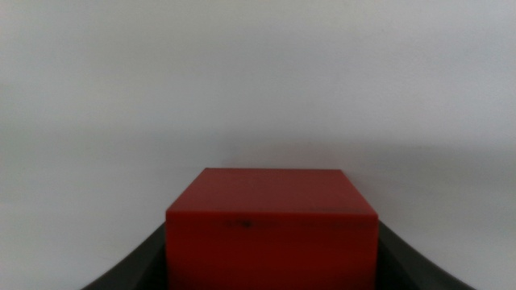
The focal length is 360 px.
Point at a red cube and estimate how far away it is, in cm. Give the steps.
Pixel: (272, 227)
Endpoints: (165, 229), (377, 229)
Apparent size = 377 − 165 = 212 px
True size ≈ 5.5 cm
Distance = focal length × true size ÷ apparent size = 360 × 5.5 ÷ 212 = 9.3 cm
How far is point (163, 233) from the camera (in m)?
0.101
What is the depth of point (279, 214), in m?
0.092
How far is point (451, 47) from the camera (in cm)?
12.1
